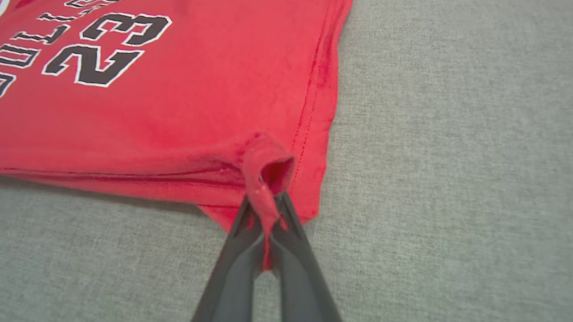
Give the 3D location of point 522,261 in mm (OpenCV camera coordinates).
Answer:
(95, 40, 121)

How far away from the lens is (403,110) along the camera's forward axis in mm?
159

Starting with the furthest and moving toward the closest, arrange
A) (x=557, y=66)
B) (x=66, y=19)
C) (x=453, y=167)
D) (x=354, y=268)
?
(x=66, y=19), (x=557, y=66), (x=453, y=167), (x=354, y=268)

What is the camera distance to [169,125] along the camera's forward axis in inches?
5.70

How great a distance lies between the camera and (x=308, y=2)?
0.20m

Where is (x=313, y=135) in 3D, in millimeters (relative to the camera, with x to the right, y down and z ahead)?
(13, -13, 144)

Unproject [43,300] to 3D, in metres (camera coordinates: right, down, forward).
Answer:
(-0.111, 0.064, 0.115)

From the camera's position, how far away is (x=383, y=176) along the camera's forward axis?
0.14 meters

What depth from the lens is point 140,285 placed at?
11.9 centimetres

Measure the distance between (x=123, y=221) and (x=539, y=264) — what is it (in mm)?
182

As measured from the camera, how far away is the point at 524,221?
128 millimetres

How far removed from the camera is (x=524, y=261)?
121mm

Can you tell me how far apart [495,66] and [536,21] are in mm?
58

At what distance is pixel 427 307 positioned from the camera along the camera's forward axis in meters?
0.11

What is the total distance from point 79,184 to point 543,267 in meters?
0.21

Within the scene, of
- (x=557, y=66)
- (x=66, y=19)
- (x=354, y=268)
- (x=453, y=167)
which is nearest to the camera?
(x=354, y=268)

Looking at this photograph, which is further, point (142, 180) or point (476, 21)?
point (476, 21)

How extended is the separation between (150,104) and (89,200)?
0.201 ft

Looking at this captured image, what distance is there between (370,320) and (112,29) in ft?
0.81

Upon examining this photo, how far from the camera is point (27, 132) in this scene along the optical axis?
0.467 feet

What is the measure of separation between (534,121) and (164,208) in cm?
19.1

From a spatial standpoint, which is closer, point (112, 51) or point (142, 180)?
point (142, 180)
